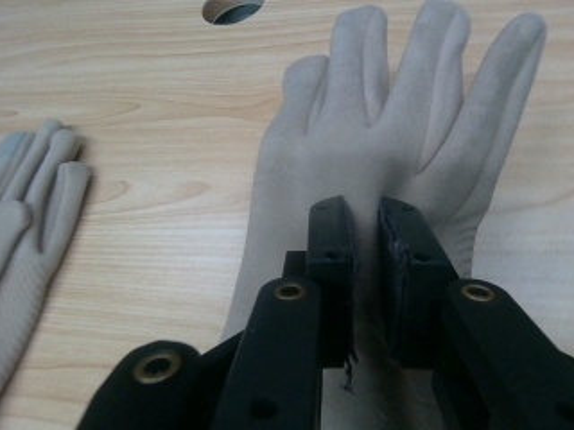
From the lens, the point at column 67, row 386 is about 183 mm away.
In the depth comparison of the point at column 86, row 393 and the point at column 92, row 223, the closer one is the point at column 86, row 393.
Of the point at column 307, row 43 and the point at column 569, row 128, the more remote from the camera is the point at column 307, row 43.
